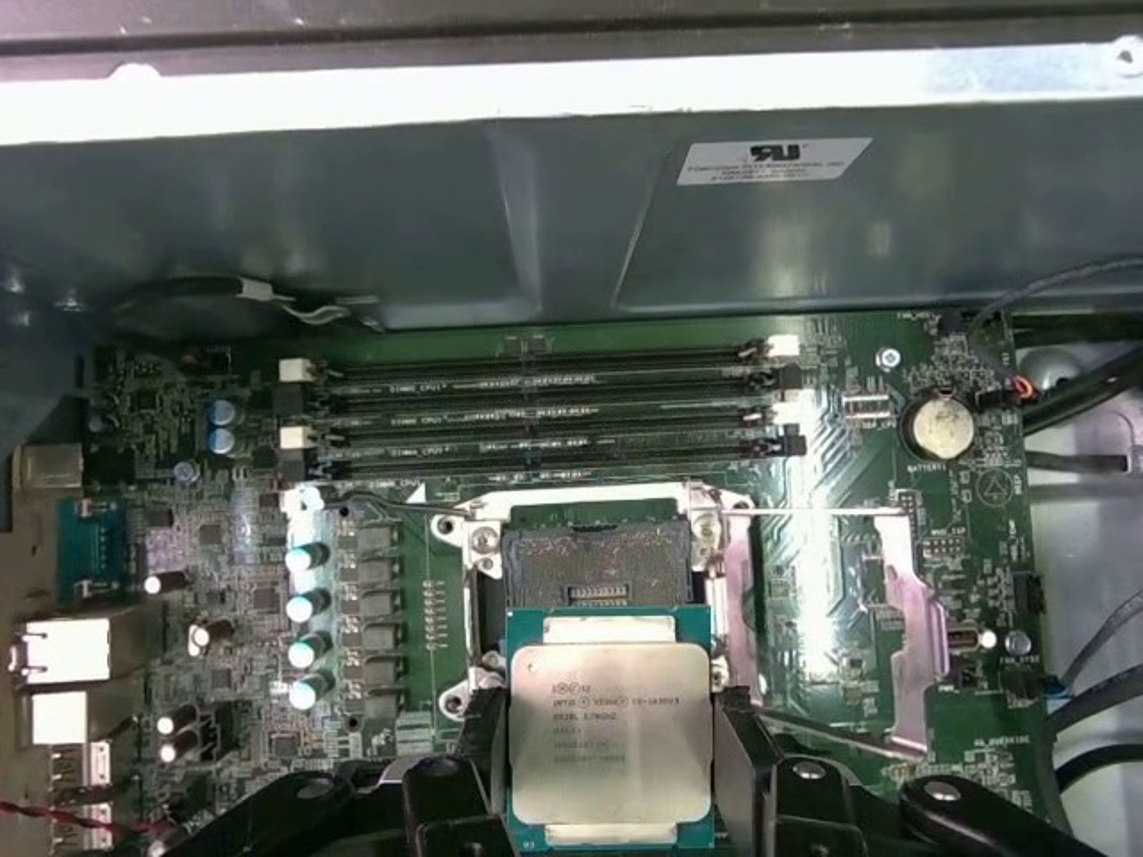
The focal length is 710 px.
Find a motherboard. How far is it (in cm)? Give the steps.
Pixel: (354, 522)
Edge pixels: (61, 607), (1034, 568)
Span in pixels = sqrt((1034 - 61)**2 + (607 - 568)**2) = 974 px
Physical span ~ 30.6 cm
Distance from the camera = focal length * physical span / span in pixels = 710 * 30.6 / 974 = 22.3 cm
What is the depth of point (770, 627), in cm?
22.6
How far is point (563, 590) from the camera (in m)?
0.223
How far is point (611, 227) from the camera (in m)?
0.152
